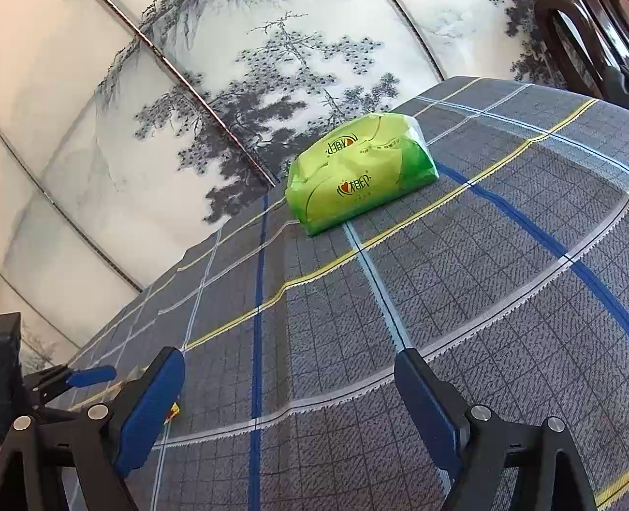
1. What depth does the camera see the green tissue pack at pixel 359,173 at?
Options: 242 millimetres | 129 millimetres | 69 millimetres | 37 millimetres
242 millimetres
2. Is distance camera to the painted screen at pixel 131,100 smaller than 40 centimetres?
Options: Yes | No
No
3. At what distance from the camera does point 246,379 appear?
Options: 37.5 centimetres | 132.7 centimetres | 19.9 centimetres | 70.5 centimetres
19.9 centimetres
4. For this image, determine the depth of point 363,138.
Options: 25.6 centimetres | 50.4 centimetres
25.6 centimetres
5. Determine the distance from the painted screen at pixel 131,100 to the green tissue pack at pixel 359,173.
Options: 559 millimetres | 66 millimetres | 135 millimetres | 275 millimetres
559 millimetres
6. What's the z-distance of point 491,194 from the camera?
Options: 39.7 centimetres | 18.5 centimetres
18.5 centimetres
